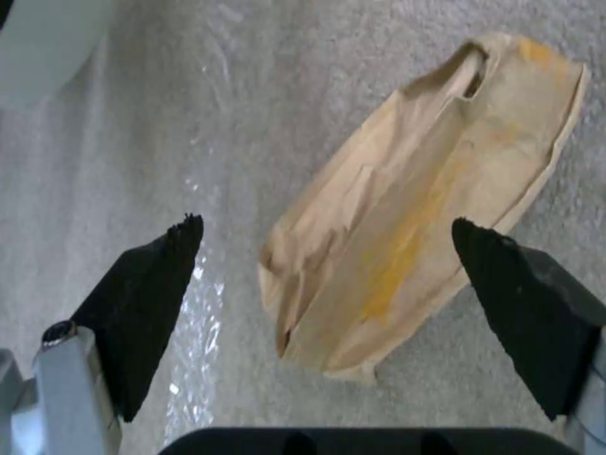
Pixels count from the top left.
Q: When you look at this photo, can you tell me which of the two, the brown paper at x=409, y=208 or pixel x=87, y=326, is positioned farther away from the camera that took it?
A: The brown paper at x=409, y=208
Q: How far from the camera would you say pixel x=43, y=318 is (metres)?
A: 0.351 m
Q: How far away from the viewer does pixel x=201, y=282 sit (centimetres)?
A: 26.7 cm
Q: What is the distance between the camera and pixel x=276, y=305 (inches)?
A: 6.7 in
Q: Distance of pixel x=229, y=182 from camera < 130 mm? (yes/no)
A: No
